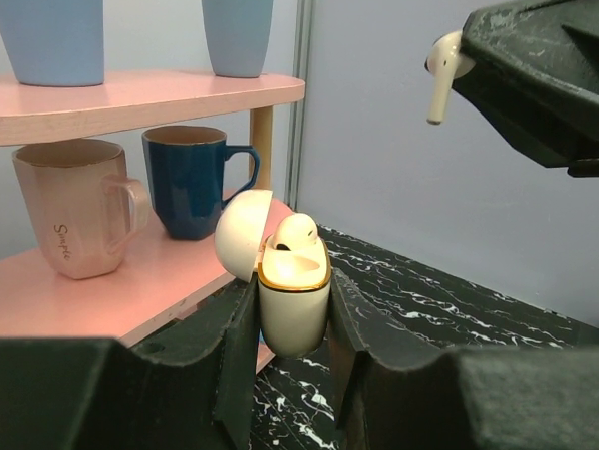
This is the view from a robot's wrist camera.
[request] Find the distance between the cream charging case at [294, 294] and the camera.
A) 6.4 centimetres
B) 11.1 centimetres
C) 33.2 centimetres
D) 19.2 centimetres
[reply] B)
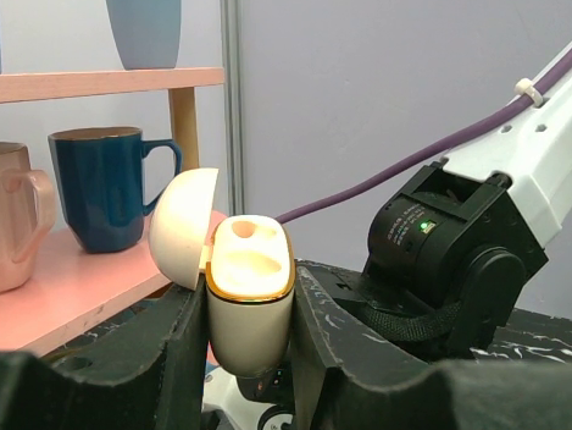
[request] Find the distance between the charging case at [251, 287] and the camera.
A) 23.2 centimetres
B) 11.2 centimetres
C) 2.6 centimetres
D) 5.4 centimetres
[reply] B)
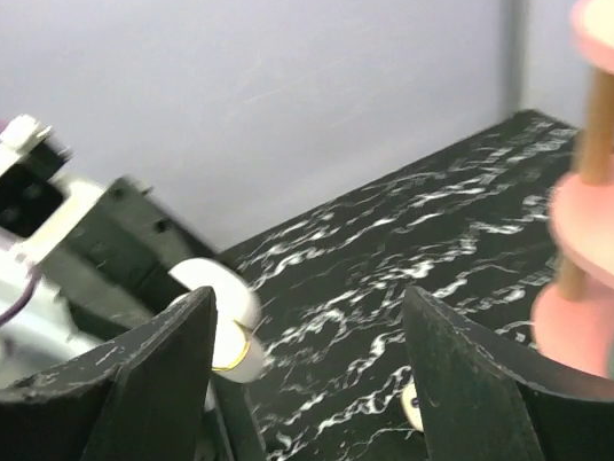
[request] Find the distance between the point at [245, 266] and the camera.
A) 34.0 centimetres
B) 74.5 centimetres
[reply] B)
